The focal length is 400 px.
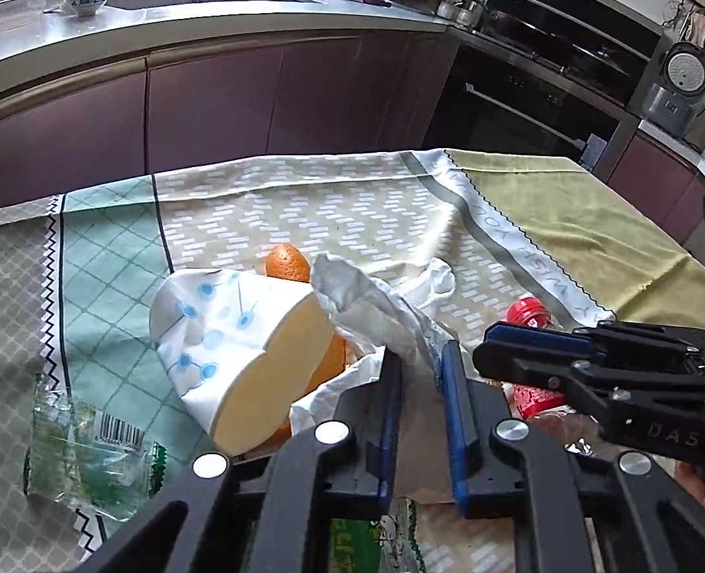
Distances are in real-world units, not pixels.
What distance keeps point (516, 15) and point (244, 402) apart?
7.113ft

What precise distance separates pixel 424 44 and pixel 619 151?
0.923 meters

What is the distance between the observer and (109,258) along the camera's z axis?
0.815 feet

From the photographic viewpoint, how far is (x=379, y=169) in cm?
41.8

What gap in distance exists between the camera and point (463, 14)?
161.0 cm

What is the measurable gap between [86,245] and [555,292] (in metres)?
0.400

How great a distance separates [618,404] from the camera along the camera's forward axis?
10.6cm

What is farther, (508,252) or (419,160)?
(419,160)

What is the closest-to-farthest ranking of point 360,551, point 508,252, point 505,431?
point 505,431 → point 360,551 → point 508,252

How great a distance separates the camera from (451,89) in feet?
5.220

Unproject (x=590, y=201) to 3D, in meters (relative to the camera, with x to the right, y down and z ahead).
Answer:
(0.362, -0.127, 0.529)

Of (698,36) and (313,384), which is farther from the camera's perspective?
(698,36)

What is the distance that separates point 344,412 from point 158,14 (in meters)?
0.681

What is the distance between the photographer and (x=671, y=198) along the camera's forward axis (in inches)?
48.16

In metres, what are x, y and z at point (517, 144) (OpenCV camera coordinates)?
(0.704, -0.614, 1.561)

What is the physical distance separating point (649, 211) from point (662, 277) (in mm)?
1229

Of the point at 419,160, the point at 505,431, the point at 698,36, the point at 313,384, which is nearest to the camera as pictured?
the point at 505,431

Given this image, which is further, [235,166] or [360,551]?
[235,166]

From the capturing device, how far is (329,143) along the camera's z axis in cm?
116.5

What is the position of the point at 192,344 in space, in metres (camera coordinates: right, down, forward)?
(-0.072, 0.027, 0.170)

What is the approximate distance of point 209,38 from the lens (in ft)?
1.839

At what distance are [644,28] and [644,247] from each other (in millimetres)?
1720

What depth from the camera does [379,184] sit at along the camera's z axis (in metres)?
0.402
